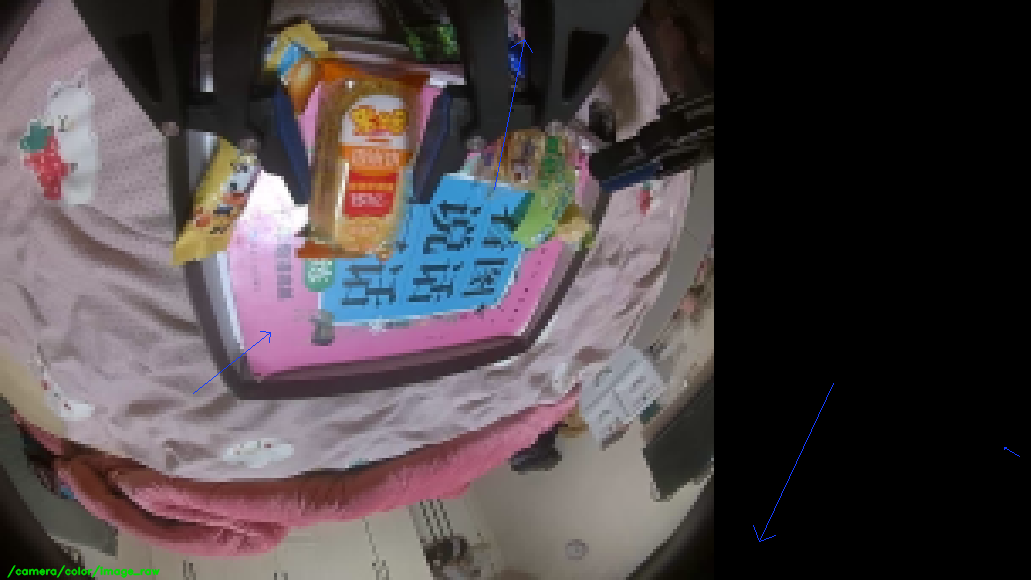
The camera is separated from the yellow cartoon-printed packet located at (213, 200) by 9.8 cm.
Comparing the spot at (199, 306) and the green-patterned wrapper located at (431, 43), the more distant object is the spot at (199, 306).
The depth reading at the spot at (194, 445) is 24.1 cm.
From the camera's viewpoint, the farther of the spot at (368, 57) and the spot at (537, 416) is the spot at (537, 416).
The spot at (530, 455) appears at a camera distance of 136.8 cm.
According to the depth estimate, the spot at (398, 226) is 13.7 cm from the camera.
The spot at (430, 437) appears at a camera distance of 35.2 cm.
